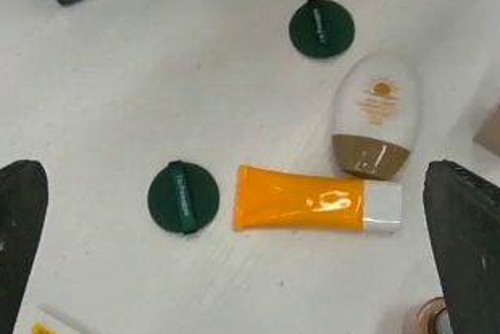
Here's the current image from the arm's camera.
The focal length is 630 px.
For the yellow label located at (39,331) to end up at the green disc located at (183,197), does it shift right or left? Right
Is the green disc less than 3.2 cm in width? No
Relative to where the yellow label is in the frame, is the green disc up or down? Up
